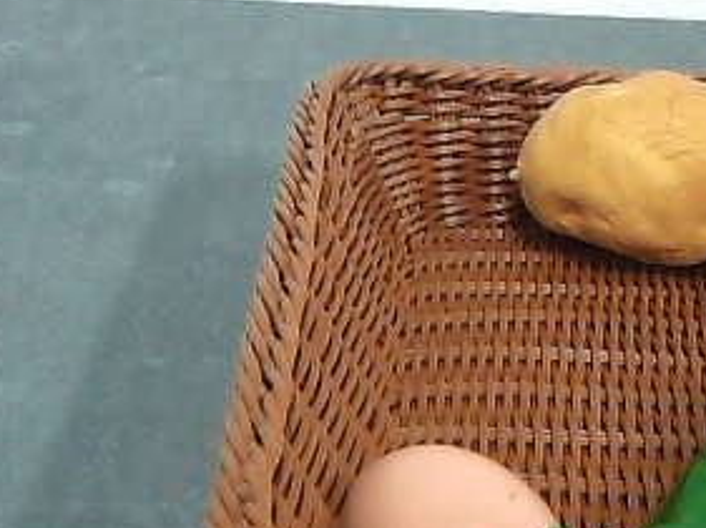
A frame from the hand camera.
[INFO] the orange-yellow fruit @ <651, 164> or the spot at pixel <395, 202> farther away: The spot at pixel <395, 202>.
